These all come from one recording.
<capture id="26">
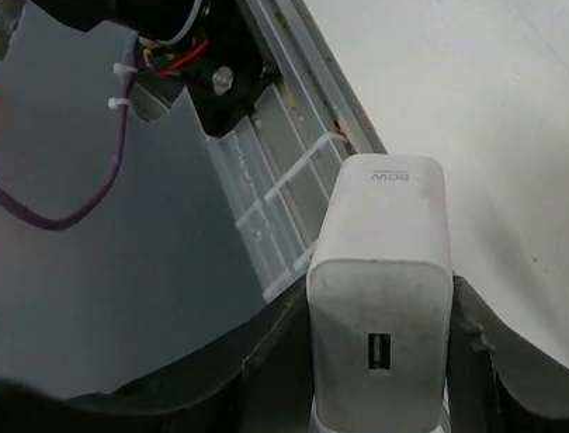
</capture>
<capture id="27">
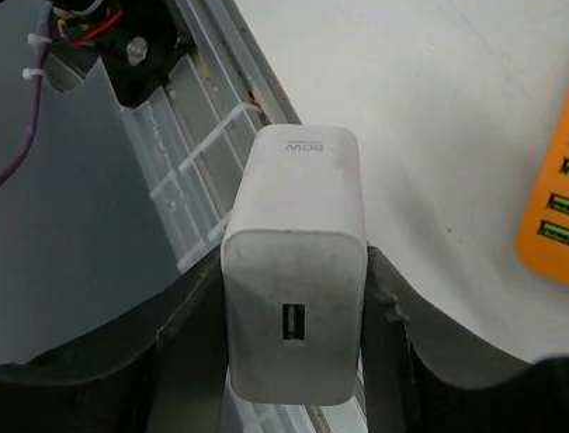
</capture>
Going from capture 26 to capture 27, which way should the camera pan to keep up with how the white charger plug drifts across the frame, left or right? Left
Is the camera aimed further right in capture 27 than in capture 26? Yes
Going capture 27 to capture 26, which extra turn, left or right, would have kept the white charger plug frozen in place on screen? Right
